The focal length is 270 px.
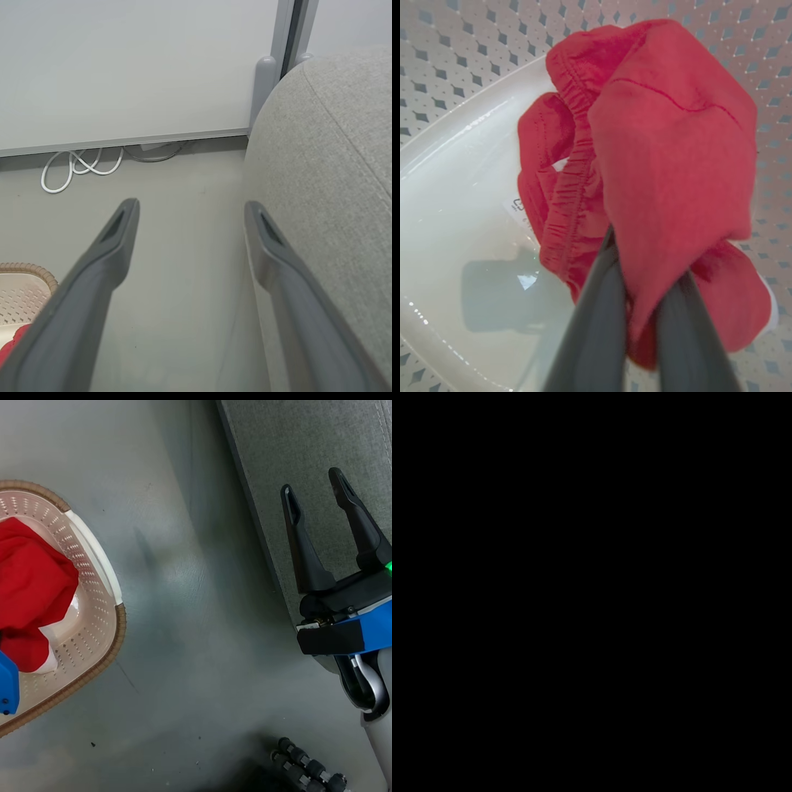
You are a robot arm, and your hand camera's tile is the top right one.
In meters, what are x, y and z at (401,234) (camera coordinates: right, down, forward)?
(-0.118, 0.023, 0.183)

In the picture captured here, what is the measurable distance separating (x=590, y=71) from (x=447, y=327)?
0.587 feet

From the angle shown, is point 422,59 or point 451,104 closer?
point 422,59

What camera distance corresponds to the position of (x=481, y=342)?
0.188 metres

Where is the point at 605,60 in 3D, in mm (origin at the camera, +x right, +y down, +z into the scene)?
(4, -63, 123)

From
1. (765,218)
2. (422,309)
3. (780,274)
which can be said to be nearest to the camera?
(780,274)

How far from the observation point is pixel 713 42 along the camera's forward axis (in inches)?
5.17

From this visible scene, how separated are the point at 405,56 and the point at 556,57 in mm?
64

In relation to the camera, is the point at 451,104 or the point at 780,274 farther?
the point at 451,104

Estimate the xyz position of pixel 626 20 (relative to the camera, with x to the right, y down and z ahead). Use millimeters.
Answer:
(17, -105, 154)

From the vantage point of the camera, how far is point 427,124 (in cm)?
16.6

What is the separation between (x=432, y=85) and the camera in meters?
0.148

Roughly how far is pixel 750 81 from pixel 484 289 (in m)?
0.203

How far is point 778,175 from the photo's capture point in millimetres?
140

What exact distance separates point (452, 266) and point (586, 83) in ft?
0.463

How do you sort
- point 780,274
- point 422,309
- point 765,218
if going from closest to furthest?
1. point 780,274
2. point 765,218
3. point 422,309

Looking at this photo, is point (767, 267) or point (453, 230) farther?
point (453, 230)

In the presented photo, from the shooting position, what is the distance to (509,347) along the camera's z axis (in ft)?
0.618

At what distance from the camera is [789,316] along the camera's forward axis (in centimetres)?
11.2

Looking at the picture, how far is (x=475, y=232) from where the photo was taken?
7.26 inches

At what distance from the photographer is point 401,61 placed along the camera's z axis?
12.7cm

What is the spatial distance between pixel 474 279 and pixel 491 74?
0.414ft

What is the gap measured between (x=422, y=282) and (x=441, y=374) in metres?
0.060
